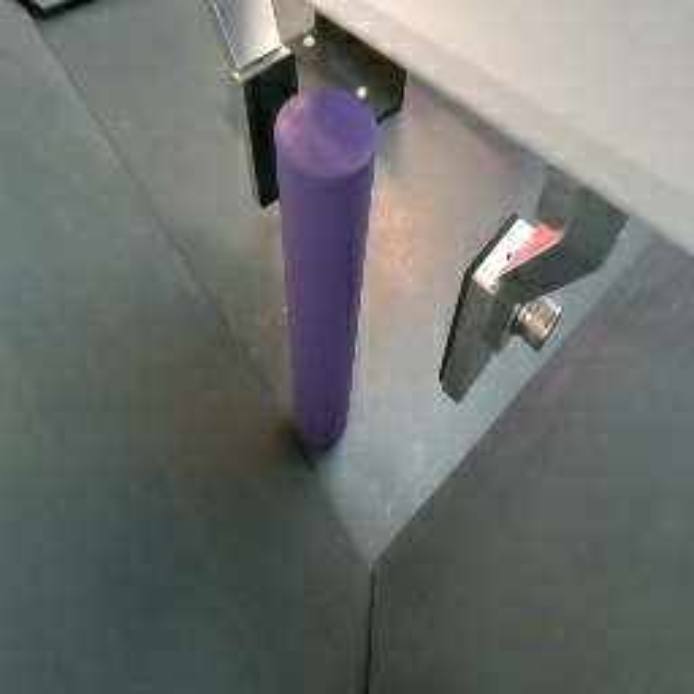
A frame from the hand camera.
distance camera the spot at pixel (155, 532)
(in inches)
It's 5.9 in away.

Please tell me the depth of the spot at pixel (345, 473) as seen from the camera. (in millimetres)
Looks like 242 mm.

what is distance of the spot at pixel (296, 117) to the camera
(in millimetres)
It's about 131 mm away.

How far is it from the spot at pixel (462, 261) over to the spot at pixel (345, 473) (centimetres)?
Just about 15.0 cm.

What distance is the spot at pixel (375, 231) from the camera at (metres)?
0.319 m.

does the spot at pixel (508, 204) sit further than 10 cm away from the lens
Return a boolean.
true

